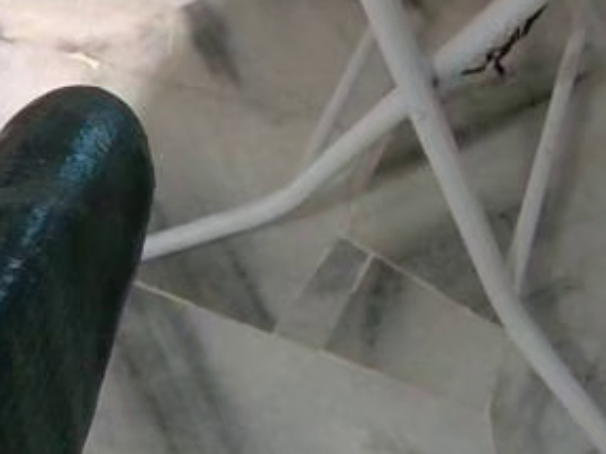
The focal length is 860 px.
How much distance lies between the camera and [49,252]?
7.4 cm

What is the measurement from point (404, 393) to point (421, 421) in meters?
0.031

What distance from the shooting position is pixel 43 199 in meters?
0.079

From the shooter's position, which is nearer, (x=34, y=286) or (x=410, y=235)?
(x=34, y=286)

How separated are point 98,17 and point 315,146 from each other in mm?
365

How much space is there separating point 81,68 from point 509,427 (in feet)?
2.172

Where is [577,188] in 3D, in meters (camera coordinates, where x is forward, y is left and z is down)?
(0.998, -0.325, -0.045)

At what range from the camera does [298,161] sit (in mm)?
997

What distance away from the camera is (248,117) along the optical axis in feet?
3.388

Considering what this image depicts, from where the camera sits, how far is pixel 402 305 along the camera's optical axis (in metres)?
0.922

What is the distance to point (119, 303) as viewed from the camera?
0.309 ft

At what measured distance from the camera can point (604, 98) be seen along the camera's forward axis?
1074mm

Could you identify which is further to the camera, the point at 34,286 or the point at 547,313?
the point at 547,313

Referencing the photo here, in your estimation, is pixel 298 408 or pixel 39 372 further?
pixel 298 408

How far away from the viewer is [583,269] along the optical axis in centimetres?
94.8

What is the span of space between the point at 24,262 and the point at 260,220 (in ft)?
2.700

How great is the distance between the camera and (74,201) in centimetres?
8.2

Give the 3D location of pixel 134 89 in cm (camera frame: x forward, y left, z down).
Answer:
(105.9, 20.8, -17.1)

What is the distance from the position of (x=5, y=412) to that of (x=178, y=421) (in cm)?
83.3

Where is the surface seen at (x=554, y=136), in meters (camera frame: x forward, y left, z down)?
(0.896, -0.269, -0.097)
